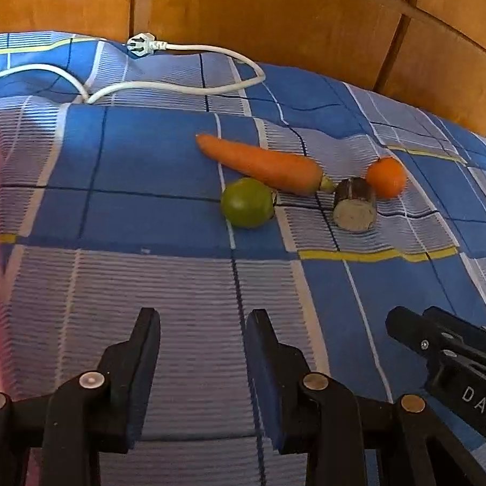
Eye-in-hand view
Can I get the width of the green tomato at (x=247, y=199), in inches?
1.4in wide.
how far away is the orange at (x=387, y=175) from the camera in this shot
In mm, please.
The orange at (x=387, y=175) sits about 249mm away.
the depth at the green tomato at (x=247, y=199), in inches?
It's about 8.2in away.
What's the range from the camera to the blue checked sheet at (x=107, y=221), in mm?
Roughly 206mm from the viewpoint.
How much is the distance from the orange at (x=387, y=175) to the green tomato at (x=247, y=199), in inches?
It's about 5.5in.
